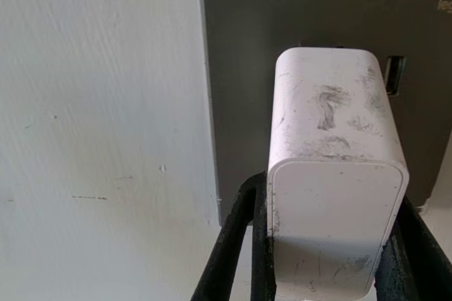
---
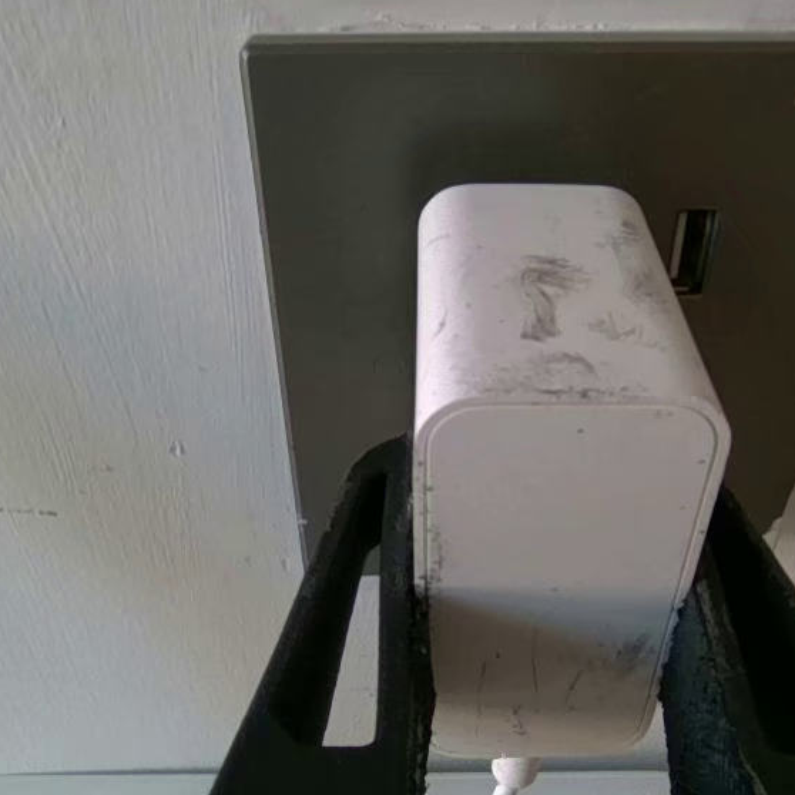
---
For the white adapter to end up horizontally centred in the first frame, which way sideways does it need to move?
left
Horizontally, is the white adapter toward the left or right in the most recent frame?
right
